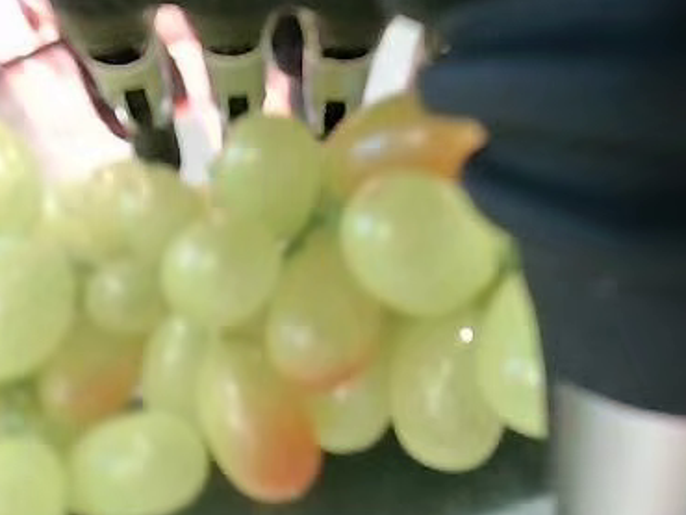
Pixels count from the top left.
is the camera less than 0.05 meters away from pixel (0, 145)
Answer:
No.
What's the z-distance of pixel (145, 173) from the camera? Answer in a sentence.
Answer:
Seen from the camera, pixel (145, 173) lies at a depth of 0.094 meters.
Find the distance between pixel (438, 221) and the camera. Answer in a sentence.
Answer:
Relative to the camera, pixel (438, 221) sits at a depth of 0.085 meters.
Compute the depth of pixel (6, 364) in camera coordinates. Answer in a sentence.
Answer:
Measured from the camera, pixel (6, 364) is 0.088 meters away.
